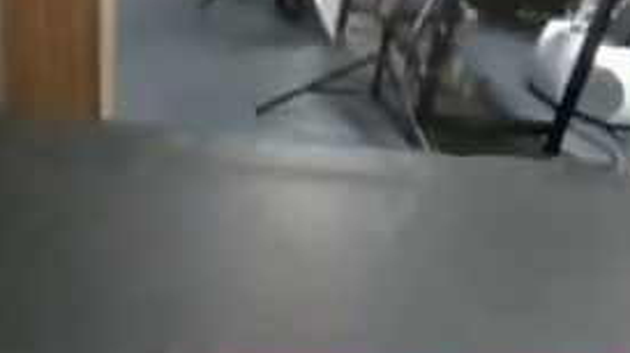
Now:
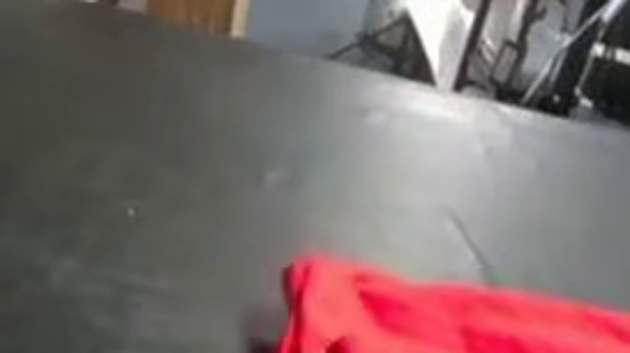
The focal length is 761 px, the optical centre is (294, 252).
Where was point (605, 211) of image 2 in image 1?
[521, 293]
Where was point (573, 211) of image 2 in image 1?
[490, 304]
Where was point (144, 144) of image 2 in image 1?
[20, 337]
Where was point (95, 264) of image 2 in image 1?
out of view
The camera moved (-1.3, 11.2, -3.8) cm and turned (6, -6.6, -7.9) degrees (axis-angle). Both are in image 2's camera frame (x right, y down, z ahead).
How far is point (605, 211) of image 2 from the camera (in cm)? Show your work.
In image 1: (521, 293)
Lens distortion: small
With the camera's turn undone = (521, 293) rotated by (-6, 6.6, 7.9) degrees = (610, 416)
Shift in y = 416 − 211 = 205 px
Pixels from centre = 416 − 252 = 164 px
Depth = (focal length × move down − pixels from centre × move ahead) ÷ shift = (761 × 11.2 − 164 × (-3.8)) ÷ 205 = (8523.2 − (-623.2)) ÷ 205 = 9146.4 ÷ 205 = 44.6 cm
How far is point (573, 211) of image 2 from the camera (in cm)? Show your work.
In image 1: (490, 304)
Lens distortion: small
With the camera's turn undone = (490, 304) rotated by (-6, 6.6, 7.9) degrees = (575, 423)
Shift in y = 423 − 211 = 212 px
Pixels from centre = 423 − 252 = 171 px
Depth = (focal length × move down − pixels from centre × move ahead) ÷ shift = (761 × 11.2 − 171 × (-3.8)) ÷ 212 = (8523.2 − (-649.8)) ÷ 212 = 9173 ÷ 212 = 43.3 cm
